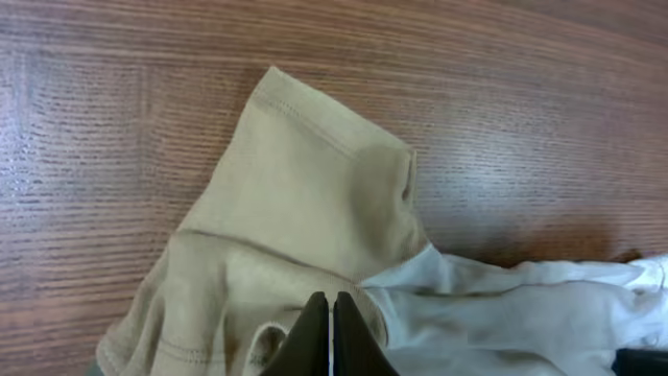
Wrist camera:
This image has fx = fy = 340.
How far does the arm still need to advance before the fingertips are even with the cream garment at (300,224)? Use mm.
52 mm ahead.
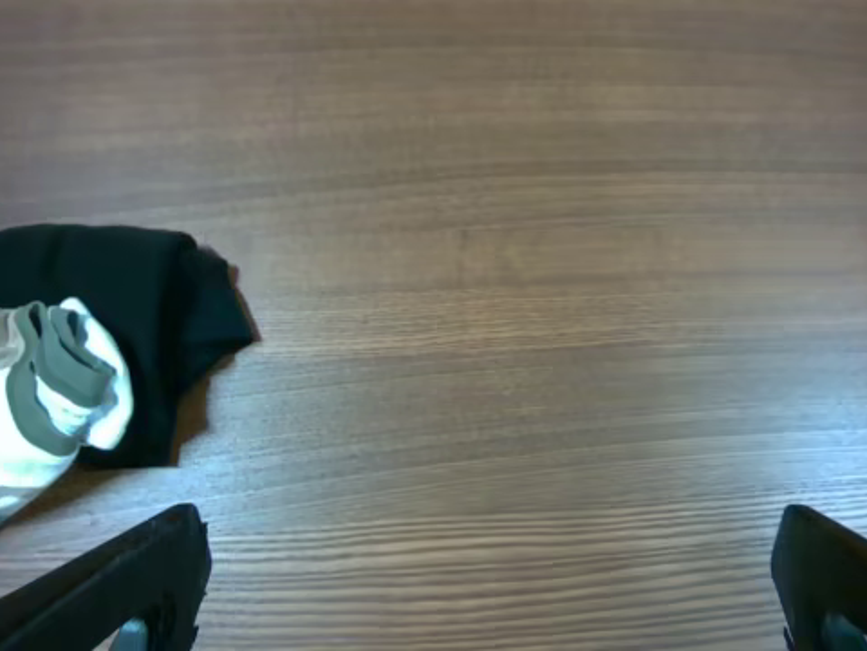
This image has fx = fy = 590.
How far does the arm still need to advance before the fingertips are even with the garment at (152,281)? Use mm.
282 mm ahead.
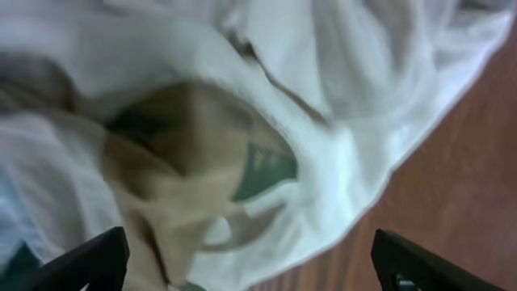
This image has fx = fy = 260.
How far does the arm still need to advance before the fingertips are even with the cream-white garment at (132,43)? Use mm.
26 mm ahead.
